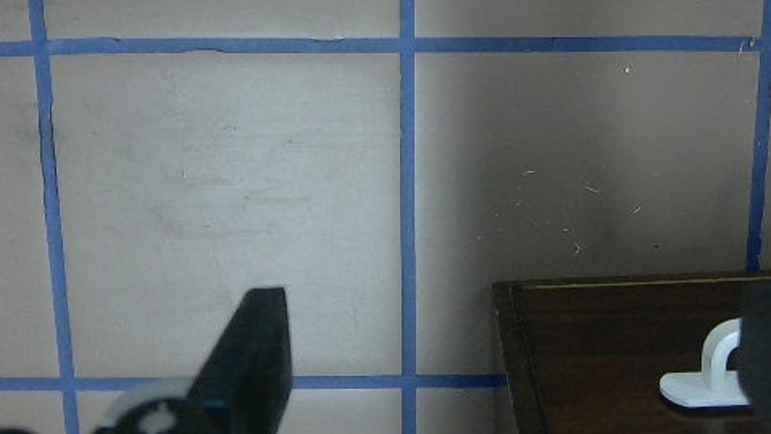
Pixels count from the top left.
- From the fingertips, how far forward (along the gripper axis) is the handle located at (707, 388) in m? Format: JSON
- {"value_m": 0.174}
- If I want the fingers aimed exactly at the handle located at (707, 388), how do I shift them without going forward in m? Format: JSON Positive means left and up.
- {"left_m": -0.100, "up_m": -0.129}
